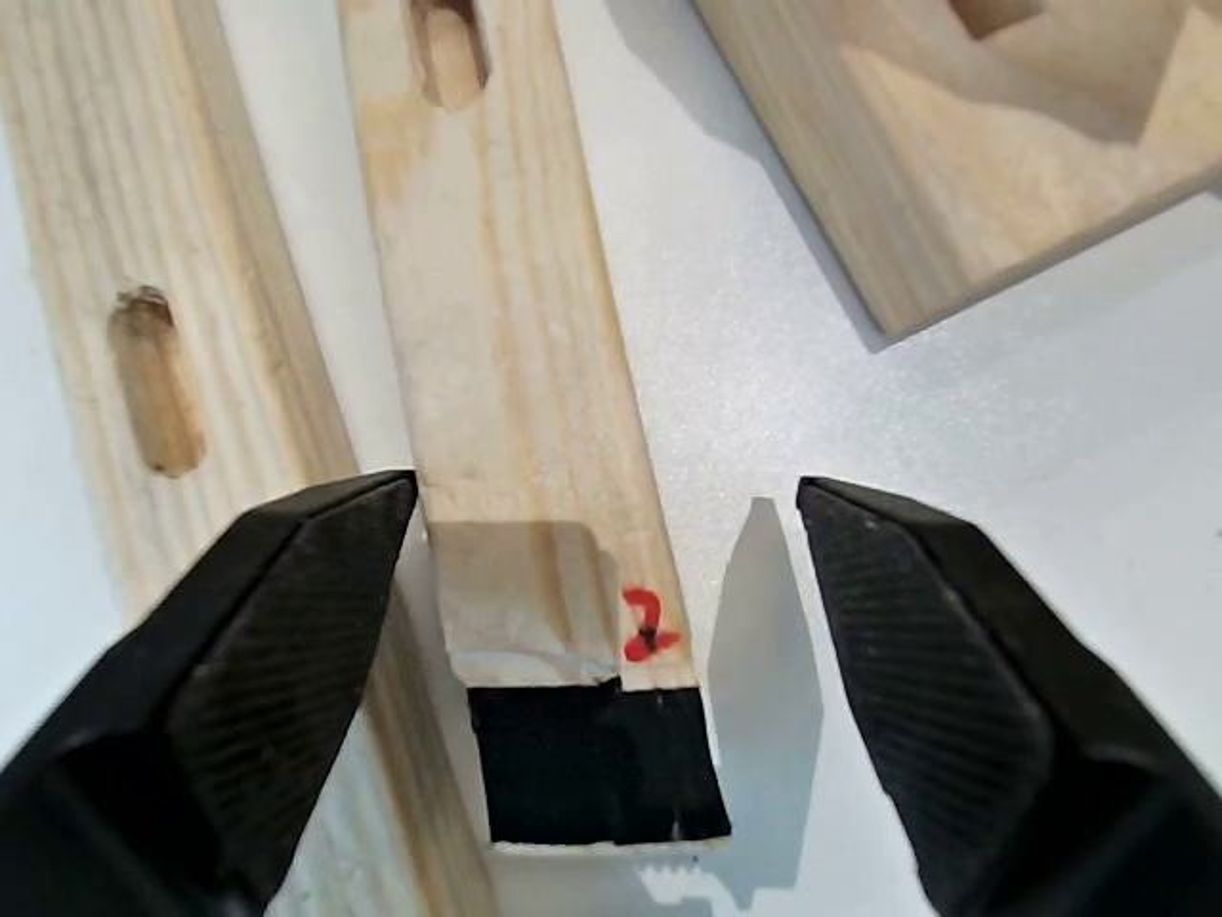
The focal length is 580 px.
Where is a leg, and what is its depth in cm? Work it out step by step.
Pixel: (505, 344)
Opposite edges: (414, 445), (634, 398)
Span in pixels = √((634 - 414)² + (445 - 398)²) = 225 px
Actual span ≈ 3.8 cm
Distance from the camera = focal length · actual span / span in pixels = 580 · 3.8 / 225 = 9.8 cm
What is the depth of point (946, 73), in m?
0.092
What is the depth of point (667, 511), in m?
0.113
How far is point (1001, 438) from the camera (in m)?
0.110
